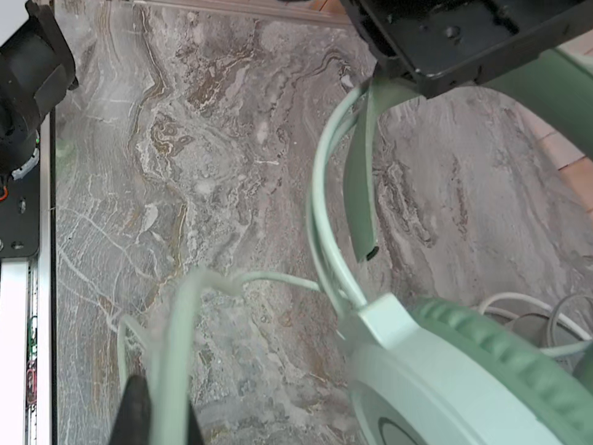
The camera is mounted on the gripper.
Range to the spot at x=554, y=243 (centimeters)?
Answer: about 66.4 cm
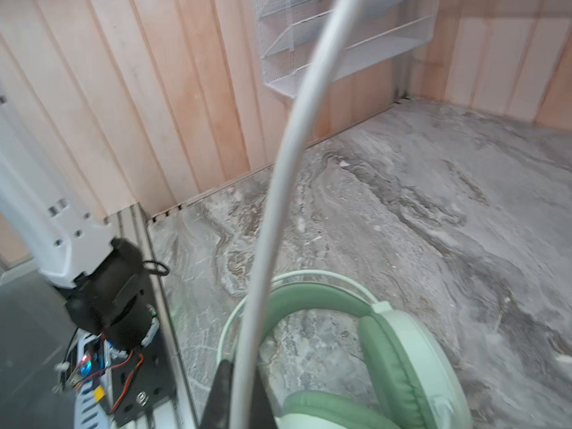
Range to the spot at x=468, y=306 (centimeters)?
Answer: about 36.6 cm
